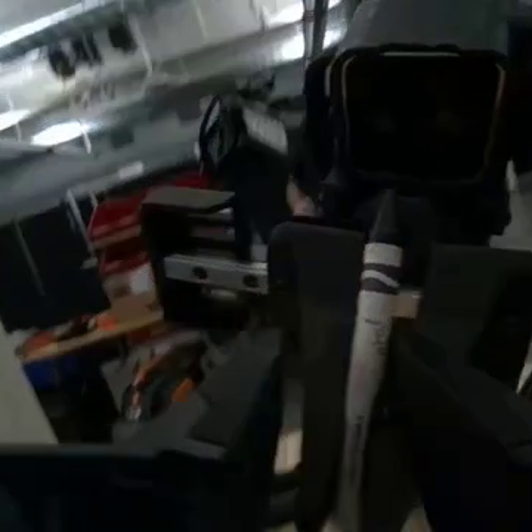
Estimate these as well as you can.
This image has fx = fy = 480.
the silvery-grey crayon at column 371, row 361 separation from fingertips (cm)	0.8
